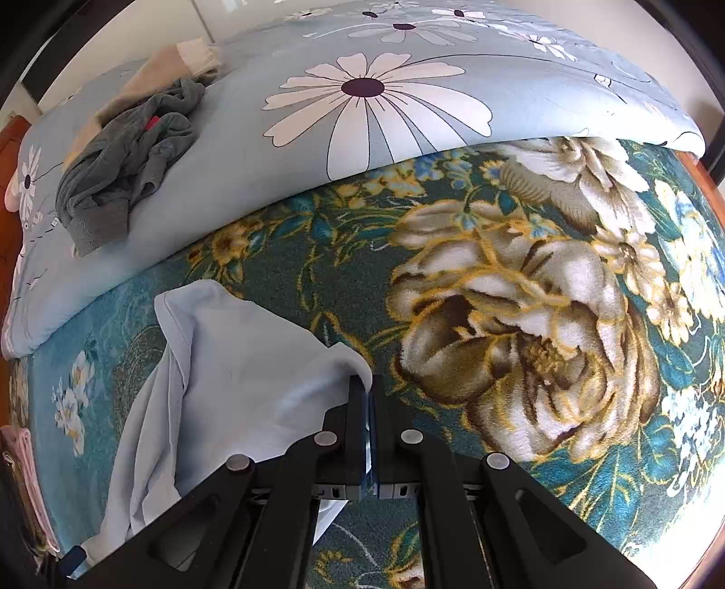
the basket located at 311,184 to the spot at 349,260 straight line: Not in this picture.
the spot at 375,450 to the spot at 310,96 dist: 274 mm.
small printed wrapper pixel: Small printed wrapper not visible.
camera range to the garment located at 236,354: 165 mm.
